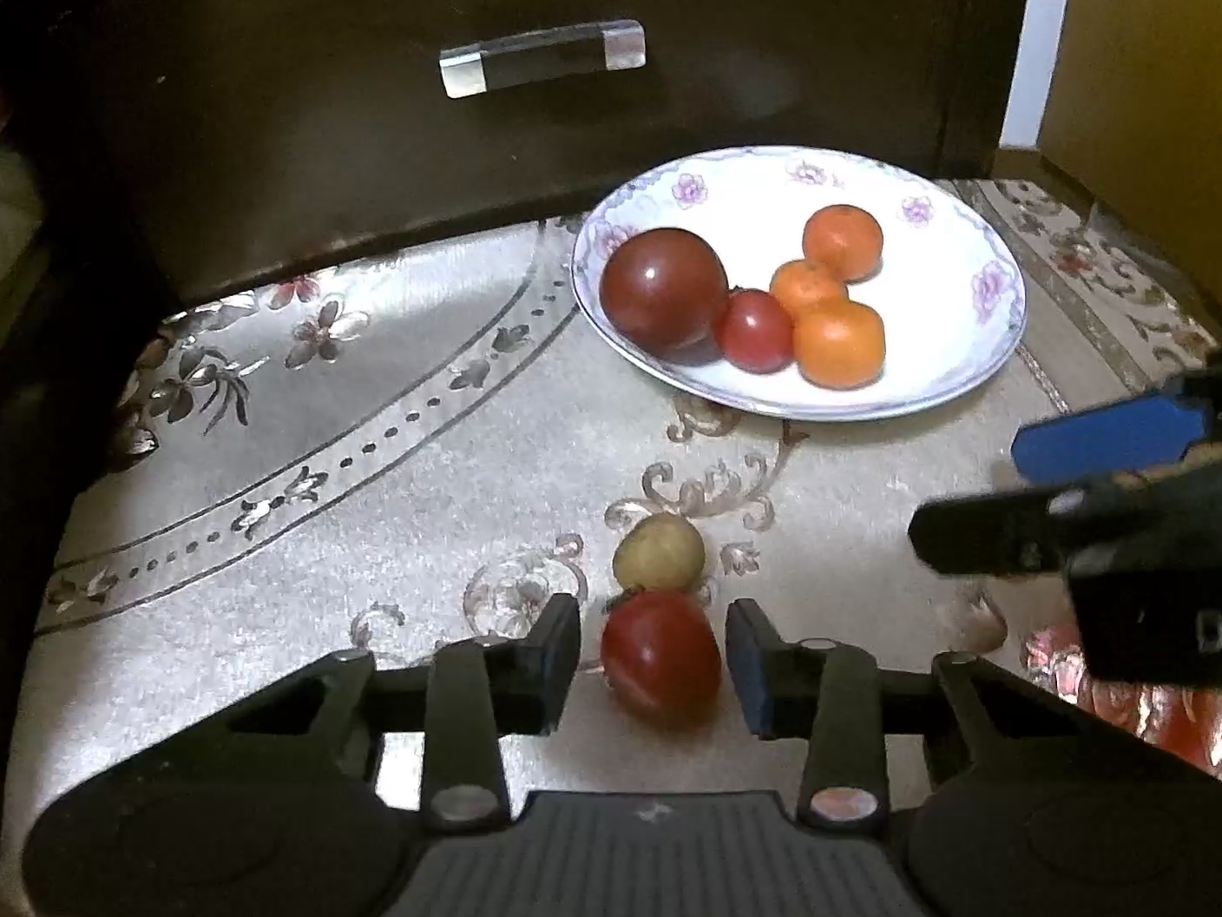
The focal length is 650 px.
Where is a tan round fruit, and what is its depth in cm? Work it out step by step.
Position in the image: (658, 551)
Endpoints: (614, 552), (706, 552)
Size in pixels = 706 - 614 = 92 px
Real size: about 2.5 cm
Depth = focal length * real size / size in pixels = 650 * 2.5 / 92 = 17.7 cm
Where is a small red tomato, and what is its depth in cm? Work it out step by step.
Position in the image: (756, 330)
Endpoints: (754, 289), (754, 373)
Size in pixels = 373 - 289 = 84 px
Real size: about 3.0 cm
Depth = focal length * real size / size in pixels = 650 * 3.0 / 84 = 23.2 cm
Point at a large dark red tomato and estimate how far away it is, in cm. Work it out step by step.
Position in the image: (665, 291)
Endpoints: (606, 316), (721, 262)
Size in pixels = sqrt((721 - 606)^2 + (316 - 262)^2) = 127 px
Real size: about 4.2 cm
Depth = focal length * real size / size in pixels = 650 * 4.2 / 127 = 21.5 cm
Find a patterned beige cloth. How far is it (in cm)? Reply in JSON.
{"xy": [344, 467], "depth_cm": 22.1}
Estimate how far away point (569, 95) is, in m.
0.268
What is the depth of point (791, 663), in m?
0.108
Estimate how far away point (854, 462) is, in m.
0.212
